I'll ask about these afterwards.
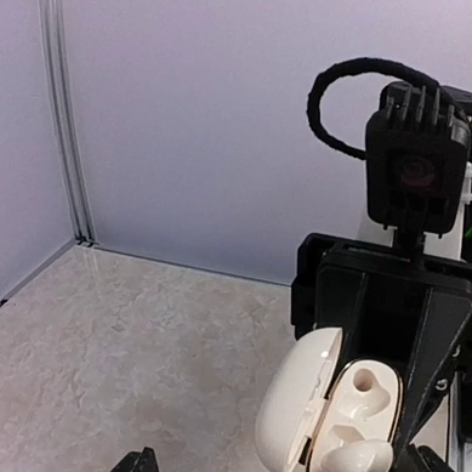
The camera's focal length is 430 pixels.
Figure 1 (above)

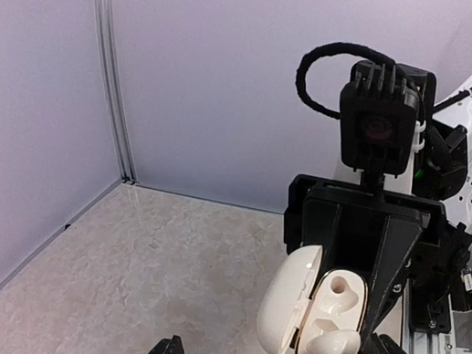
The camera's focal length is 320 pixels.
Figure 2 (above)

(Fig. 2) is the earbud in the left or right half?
right

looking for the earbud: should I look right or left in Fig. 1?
right

